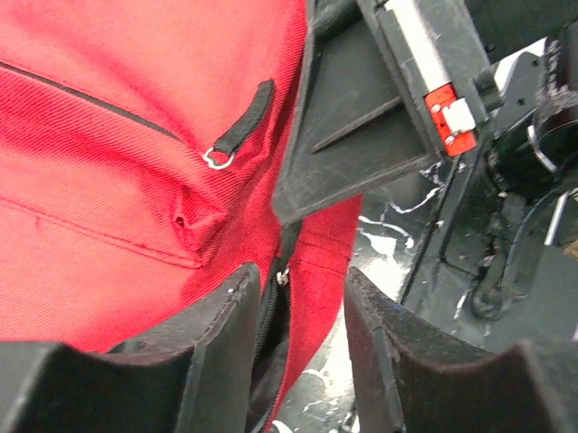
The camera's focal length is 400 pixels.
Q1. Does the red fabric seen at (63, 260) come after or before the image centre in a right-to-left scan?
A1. after

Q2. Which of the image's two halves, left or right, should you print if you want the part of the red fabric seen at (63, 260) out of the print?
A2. right

